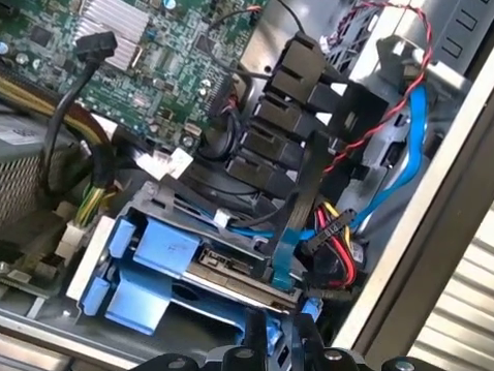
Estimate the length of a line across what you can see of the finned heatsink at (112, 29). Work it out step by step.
Real size ≈ 4.3 cm
Edges: (81, 14), (137, 42)
Size in the image = √((137 − 81)² + (42 − 14)²) = 63 px
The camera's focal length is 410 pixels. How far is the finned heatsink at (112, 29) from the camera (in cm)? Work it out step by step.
Depth = focal length × real size ÷ size in the image = 410 × 4.3 ÷ 63 = 28.0 cm
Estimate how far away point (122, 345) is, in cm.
20.8
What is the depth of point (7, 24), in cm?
28.9
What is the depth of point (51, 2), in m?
0.292
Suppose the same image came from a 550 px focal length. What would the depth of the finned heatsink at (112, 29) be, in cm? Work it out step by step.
Depth = focal length × real size ÷ size in the image = 550 × 4.3 ÷ 63 = 37.5 cm
